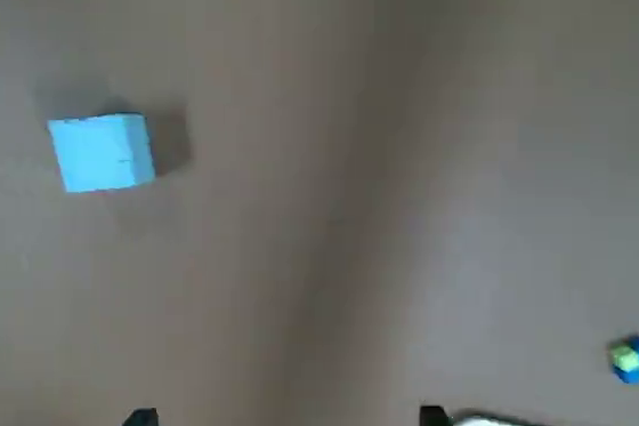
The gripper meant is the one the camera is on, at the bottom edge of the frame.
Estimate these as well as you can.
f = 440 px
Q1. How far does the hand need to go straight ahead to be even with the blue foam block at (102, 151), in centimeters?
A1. 22.9 cm

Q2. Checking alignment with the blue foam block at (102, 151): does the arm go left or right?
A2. Left

